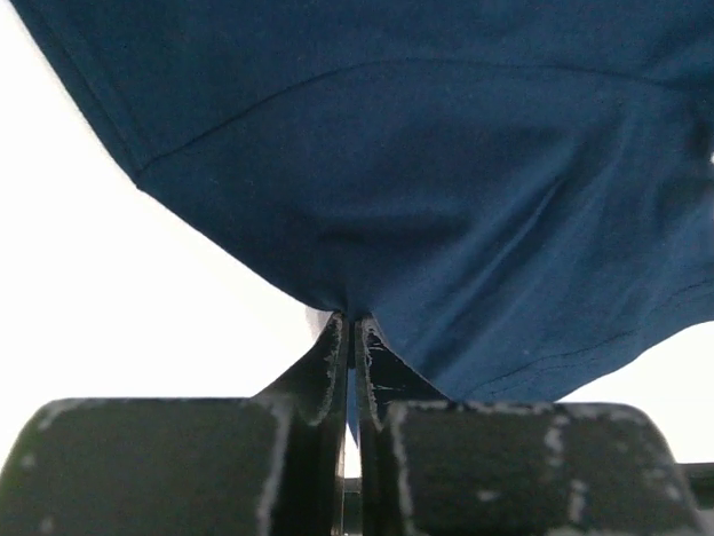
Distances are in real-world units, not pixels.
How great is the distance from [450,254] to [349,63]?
0.070 metres

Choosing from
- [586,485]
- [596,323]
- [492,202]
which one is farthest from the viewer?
[596,323]

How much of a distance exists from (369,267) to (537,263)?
6.5 centimetres

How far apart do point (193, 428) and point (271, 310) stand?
132 mm

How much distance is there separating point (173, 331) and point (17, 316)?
0.050 meters

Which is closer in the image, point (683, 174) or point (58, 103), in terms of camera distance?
point (58, 103)

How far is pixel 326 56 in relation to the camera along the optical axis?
0.432ft

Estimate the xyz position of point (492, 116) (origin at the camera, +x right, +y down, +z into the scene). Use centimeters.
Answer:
(4.4, -5.0, 14.8)

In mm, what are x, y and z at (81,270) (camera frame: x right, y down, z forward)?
(-91, 1, 148)

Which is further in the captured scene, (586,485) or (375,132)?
(375,132)

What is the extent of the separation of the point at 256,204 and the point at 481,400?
5.04 inches

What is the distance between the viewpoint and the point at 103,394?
6.52 inches

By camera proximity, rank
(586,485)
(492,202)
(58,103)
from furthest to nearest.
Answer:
(492,202) > (58,103) > (586,485)

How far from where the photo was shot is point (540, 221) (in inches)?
6.53

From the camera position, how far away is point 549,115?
0.492 feet

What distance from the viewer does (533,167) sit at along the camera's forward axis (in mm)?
154

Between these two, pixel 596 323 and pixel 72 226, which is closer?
pixel 72 226

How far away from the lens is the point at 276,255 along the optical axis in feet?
0.507

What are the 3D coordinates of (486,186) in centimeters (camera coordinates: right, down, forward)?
(4.4, -2.8, 15.3)

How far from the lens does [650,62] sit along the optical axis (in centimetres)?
14.9

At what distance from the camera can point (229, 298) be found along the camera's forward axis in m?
0.160

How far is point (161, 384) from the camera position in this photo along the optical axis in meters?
0.168

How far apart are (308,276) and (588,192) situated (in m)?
0.105
